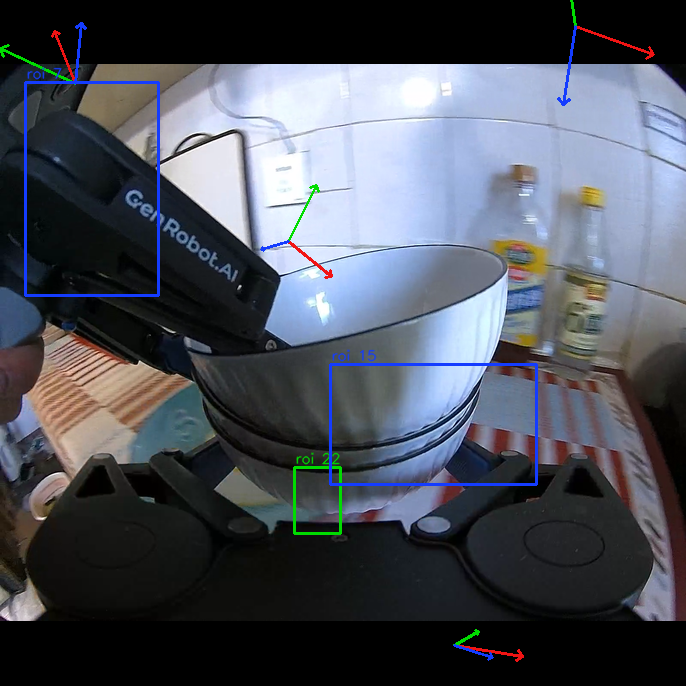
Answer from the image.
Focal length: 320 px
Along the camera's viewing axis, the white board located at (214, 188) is fifty-three centimetres out.
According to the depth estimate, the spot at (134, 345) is twelve centimetres from the camera.
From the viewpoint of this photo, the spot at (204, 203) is fifty-five centimetres away.
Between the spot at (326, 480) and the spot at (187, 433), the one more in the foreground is the spot at (326, 480).
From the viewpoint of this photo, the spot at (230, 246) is seven centimetres away.
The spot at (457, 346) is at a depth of seven centimetres.
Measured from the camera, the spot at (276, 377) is six centimetres away.
